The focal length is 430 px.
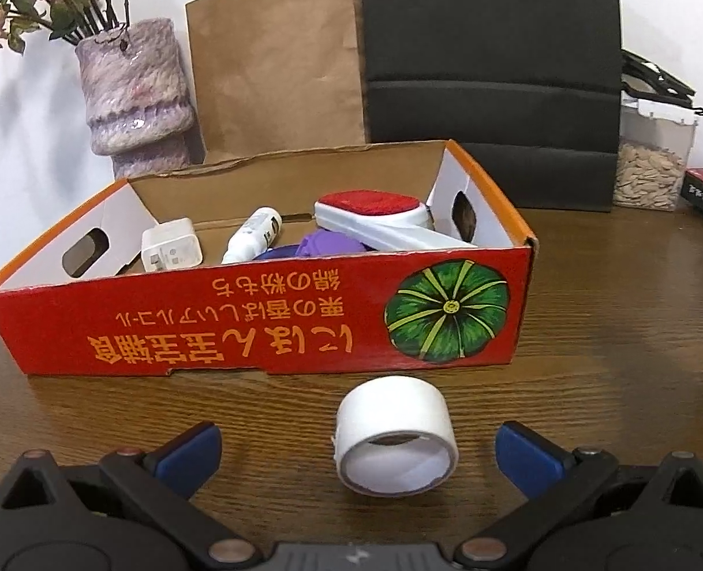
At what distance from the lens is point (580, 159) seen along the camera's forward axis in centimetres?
37.5

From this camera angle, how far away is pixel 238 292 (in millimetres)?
194

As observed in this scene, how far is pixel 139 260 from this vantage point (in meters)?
0.376

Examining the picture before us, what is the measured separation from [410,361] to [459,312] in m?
0.038

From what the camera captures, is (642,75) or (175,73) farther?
(175,73)

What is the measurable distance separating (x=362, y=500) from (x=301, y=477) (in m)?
0.029

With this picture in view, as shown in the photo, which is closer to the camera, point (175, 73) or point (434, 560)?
point (434, 560)

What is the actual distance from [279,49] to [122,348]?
13.80 inches

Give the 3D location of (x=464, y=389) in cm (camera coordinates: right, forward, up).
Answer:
(5.7, 20.5, -5.1)

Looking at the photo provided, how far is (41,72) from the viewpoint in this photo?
1.628ft

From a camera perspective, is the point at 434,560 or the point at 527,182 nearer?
the point at 434,560

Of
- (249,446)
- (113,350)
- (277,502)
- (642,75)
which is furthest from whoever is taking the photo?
(642,75)

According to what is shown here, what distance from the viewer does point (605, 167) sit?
37.3 cm

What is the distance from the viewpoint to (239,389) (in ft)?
0.717

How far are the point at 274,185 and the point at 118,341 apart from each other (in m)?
0.231

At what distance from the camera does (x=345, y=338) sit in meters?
0.207

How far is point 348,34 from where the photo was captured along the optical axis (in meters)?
0.398

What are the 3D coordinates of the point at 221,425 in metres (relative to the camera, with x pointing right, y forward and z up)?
(-0.064, 0.197, -0.068)

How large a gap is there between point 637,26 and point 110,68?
622 mm

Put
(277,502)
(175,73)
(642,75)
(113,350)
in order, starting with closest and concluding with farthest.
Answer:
1. (277,502)
2. (113,350)
3. (642,75)
4. (175,73)

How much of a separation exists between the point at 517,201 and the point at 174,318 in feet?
1.124

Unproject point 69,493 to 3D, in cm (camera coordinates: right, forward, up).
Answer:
(-5.6, 6.4, -4.0)

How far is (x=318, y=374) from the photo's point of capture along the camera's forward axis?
22.3cm
